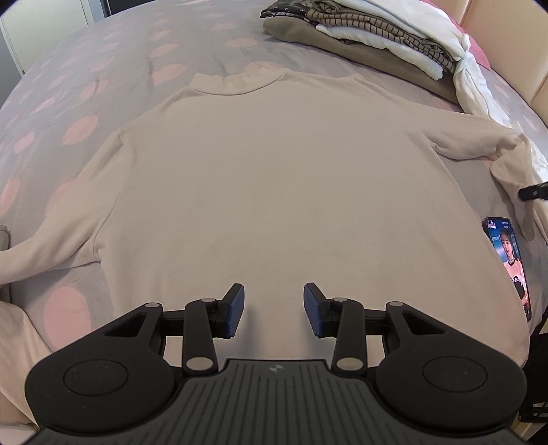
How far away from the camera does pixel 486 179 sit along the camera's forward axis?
309mm

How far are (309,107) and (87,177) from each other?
0.322 metres

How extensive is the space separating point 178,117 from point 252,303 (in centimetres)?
26.3

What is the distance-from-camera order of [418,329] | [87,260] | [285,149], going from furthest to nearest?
[285,149] → [87,260] → [418,329]

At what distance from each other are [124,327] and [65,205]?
285 millimetres

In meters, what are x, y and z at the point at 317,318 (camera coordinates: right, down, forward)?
(0.017, 0.039, 0.103)

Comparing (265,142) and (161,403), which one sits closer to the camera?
(161,403)

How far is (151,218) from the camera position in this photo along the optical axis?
0.236 metres

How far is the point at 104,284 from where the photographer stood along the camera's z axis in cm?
20.7

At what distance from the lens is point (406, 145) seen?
310mm

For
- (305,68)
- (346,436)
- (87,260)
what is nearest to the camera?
(346,436)

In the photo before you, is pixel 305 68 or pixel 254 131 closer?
pixel 254 131

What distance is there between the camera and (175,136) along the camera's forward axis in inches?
11.54

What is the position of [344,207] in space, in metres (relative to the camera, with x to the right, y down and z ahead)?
(0.068, -0.020, 0.256)

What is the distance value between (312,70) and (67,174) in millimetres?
445

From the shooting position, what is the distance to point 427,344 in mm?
61

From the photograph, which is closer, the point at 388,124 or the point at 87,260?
the point at 87,260

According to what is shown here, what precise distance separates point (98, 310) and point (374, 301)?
0.264 metres

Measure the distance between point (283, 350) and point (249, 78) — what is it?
14.89 inches

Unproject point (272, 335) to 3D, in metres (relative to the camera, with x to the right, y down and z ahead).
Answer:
(-0.004, 0.089, 0.196)

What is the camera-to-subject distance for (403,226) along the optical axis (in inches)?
9.84

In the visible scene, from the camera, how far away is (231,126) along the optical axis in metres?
0.304

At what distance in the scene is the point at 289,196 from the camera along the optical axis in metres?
0.259
